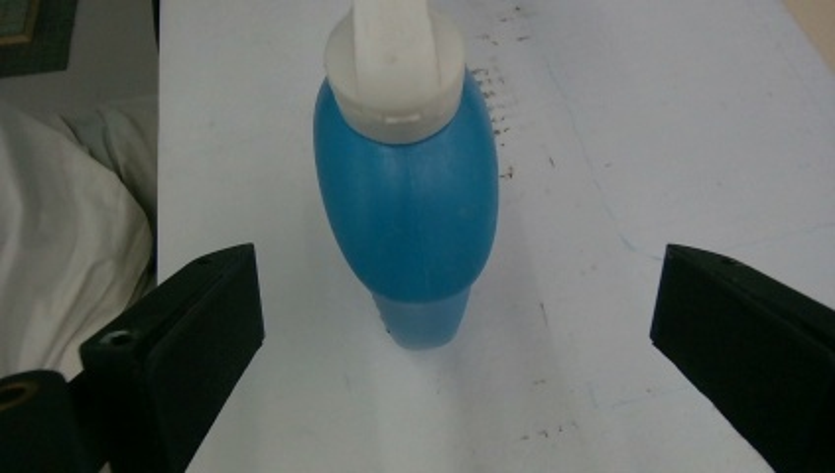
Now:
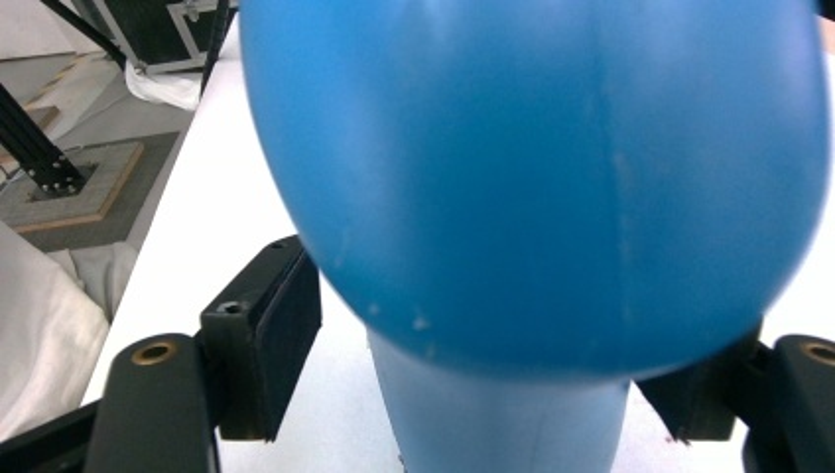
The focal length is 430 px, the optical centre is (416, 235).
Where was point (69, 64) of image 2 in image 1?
out of view
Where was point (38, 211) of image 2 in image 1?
out of view
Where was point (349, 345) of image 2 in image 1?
hidden
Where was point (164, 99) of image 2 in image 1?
out of view
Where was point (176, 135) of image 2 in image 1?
out of view
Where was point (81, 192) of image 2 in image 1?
out of view
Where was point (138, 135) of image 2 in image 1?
out of view
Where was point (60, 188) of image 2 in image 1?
out of view
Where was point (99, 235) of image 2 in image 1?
[30, 58]
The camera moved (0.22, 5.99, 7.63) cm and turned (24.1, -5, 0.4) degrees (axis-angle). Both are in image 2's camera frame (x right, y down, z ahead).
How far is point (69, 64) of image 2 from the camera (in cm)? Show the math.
Match in image 1: out of view, so can't triangulate
Depth ≈ 231.3 cm
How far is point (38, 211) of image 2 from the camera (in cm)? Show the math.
Match in image 1: out of view, so can't triangulate
Depth ≈ 134.9 cm
